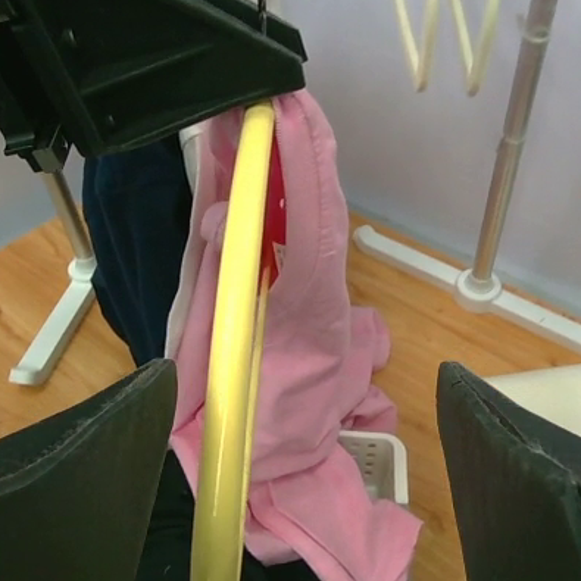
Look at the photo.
Find the depth of the shirt near (312, 378). (in centimetres)
37.5
